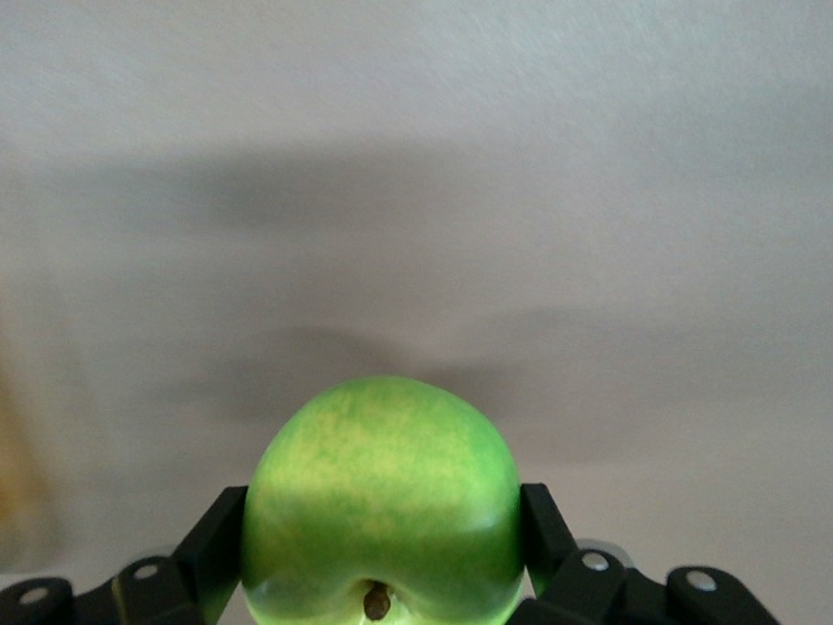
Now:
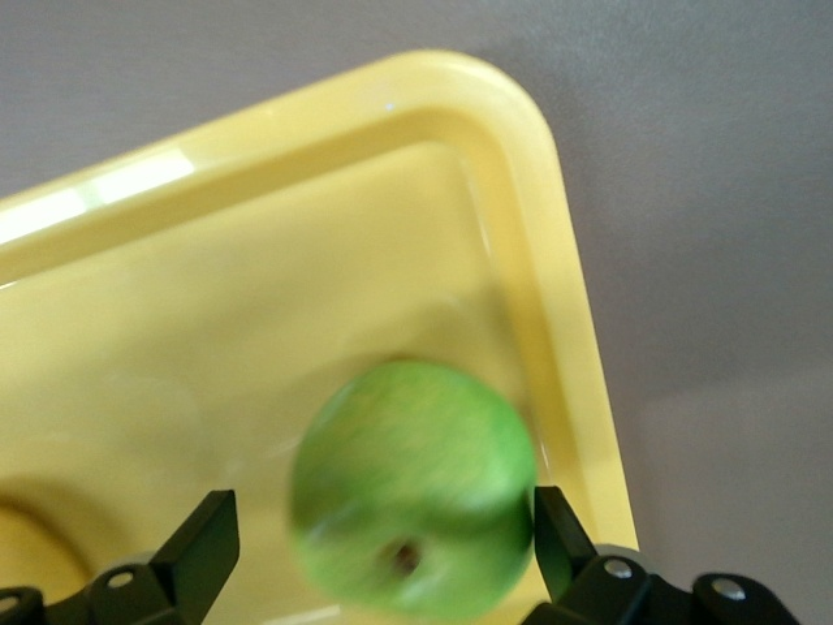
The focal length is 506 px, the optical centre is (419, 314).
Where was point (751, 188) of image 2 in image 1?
[60, 225]
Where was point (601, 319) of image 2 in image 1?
out of view
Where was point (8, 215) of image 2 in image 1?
out of view
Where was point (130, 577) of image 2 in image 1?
on the gripper
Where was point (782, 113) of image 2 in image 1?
[71, 171]
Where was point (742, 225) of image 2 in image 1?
[59, 254]
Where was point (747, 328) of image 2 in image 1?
[84, 342]
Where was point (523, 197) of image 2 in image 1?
out of view
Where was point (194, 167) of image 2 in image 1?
out of view
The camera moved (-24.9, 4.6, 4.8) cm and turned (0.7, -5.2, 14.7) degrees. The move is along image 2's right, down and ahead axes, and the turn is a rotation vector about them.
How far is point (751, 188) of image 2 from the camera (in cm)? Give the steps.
Same point in image 1: (60, 225)
Lens distortion: small
Corrected for the turn = (60, 225) rotated by (-0.7, 5.2, -14.7) degrees = (116, 319)
Disparity in x = 116 − 751 = -635 px
Pixels from centre = 116 − 419 = -303 px
Depth = (focal length × move right − pixels from centre × move ahead) / disparity = (506 × (-24.9) − (-303) × 4.8) / (-635) = (-12599.4 − (-1454.4)) / (-635) = -11145 / (-635) = 17.6 cm
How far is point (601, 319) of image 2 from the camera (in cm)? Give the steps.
Same point in image 1: out of view, so can't triangulate
Depth ≈ 19.1 cm
